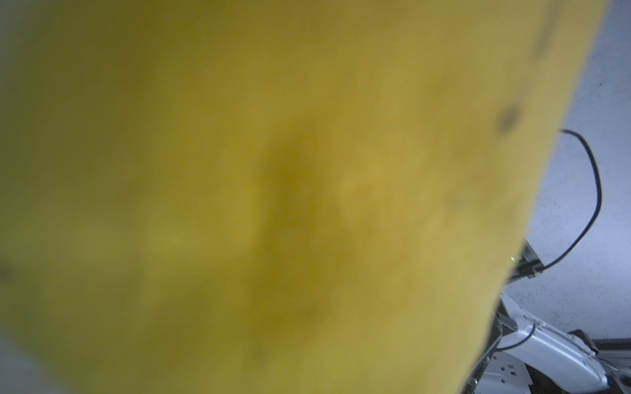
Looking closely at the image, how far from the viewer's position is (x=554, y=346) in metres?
0.28

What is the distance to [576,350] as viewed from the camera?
0.906 ft

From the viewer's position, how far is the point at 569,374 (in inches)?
11.03
